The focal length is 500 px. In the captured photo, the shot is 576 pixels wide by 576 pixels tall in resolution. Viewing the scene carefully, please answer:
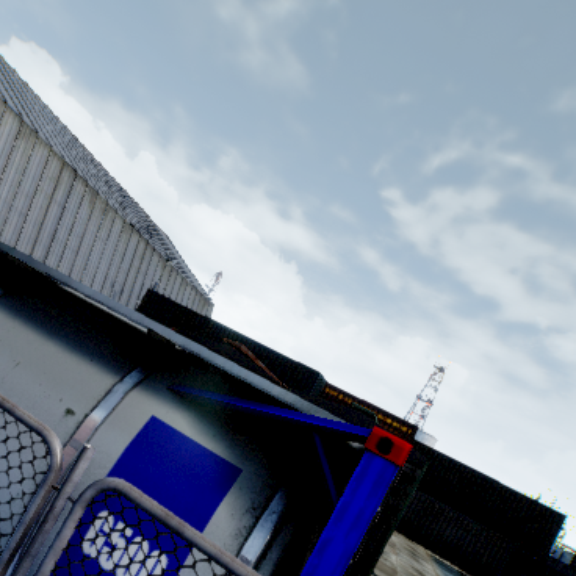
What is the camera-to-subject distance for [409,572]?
18.8 meters

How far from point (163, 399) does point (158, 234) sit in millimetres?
59816

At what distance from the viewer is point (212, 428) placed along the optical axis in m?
3.29

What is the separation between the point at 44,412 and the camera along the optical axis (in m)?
3.33

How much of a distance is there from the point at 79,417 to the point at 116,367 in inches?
19.0

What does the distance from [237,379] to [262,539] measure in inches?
54.6

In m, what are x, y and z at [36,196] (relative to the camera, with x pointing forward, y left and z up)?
(32.89, 16.99, 6.04)

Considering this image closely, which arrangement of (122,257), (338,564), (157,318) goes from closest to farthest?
1. (338,564)
2. (157,318)
3. (122,257)

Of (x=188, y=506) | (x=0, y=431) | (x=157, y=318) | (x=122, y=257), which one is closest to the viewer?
(x=188, y=506)

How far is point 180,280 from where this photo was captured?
54541mm

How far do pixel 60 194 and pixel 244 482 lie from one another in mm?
36624

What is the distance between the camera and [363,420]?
425 inches

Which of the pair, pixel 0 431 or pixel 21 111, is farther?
pixel 21 111

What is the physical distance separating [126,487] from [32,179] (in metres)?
35.1

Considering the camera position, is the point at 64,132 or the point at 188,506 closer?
the point at 188,506

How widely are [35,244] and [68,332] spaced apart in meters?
33.3

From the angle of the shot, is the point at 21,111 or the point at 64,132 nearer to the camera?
the point at 21,111

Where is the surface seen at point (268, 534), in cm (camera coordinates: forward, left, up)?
(281, 12, -147)

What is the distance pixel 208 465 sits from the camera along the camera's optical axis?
308 centimetres

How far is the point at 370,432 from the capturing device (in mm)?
2865

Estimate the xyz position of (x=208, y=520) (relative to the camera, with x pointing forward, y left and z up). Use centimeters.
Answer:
(286, 48, -143)

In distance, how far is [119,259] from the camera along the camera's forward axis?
42975mm

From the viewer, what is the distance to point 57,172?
34.5 metres
